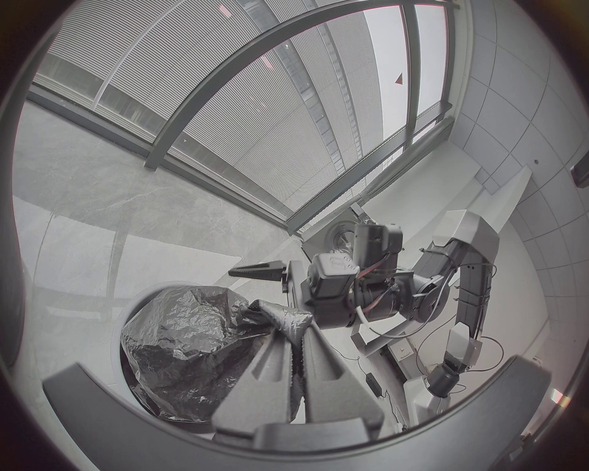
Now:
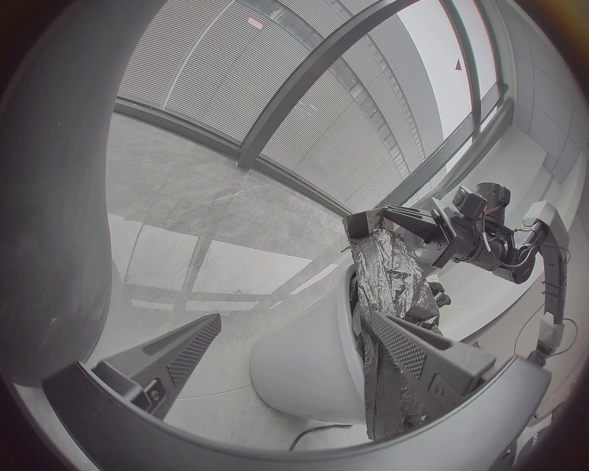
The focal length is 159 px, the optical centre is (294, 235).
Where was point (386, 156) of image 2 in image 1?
[308, 161]
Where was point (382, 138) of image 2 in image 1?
[304, 144]
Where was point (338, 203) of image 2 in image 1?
[259, 204]
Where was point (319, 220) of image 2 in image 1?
[228, 223]
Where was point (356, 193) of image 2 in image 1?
[277, 195]
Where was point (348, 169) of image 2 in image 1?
[267, 172]
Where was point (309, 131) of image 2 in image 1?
[225, 131]
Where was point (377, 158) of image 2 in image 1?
[298, 162]
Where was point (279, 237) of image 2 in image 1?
[168, 243]
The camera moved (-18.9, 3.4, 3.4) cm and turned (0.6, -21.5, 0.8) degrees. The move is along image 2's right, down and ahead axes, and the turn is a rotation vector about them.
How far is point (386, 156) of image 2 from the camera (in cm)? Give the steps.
Match in image 1: (308, 161)
Lens distortion: too large to triangulate
Depth by eye ~ 113.1 cm
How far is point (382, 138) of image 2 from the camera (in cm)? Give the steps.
Match in image 1: (304, 144)
Lens distortion: too large to triangulate
Depth by eye ~ 98.4 cm
